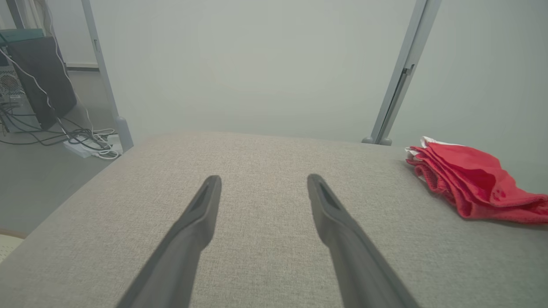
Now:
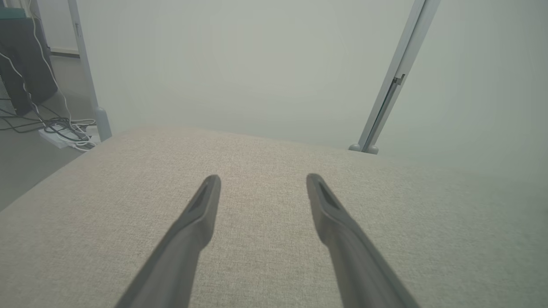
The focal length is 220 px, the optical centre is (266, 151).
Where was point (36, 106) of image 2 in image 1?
[60, 119]
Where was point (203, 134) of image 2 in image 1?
[221, 136]
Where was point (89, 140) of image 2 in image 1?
[110, 148]
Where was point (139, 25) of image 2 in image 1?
[154, 37]
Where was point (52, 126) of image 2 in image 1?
[76, 137]
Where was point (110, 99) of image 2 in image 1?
[130, 108]
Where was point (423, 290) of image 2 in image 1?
[439, 267]
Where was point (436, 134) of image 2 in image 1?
[450, 122]
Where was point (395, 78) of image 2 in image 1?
[404, 69]
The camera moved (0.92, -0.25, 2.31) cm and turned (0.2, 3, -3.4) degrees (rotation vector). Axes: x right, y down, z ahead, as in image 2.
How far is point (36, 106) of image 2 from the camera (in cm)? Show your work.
In image 1: (60, 119)
Lens distortion: too large to triangulate
Estimated depth ≈ 109.0 cm
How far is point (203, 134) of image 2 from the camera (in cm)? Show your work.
In image 1: (221, 136)
Lens distortion: small
With the camera's turn undone = (221, 136) rotated by (-0.2, -3, 3.4) degrees = (210, 134)
Parallax in x = 210 - 203 = 7 px, too small to triangulate
Estimated depth ≈ 44.3 cm
